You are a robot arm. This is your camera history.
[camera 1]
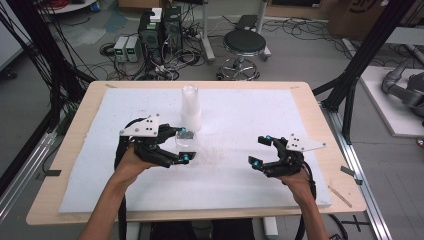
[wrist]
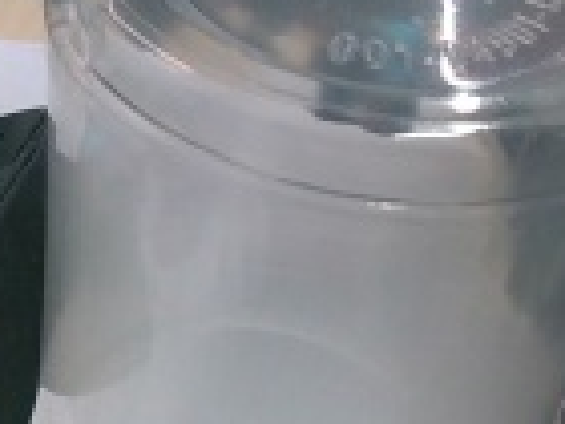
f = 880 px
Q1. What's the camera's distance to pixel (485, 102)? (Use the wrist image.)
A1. 0.068 meters

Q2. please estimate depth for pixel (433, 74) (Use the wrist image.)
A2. 0.069 meters

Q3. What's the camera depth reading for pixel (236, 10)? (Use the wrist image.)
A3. 0.071 meters

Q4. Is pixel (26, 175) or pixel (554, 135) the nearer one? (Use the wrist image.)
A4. pixel (554, 135)

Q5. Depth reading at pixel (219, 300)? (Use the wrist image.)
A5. 0.074 meters

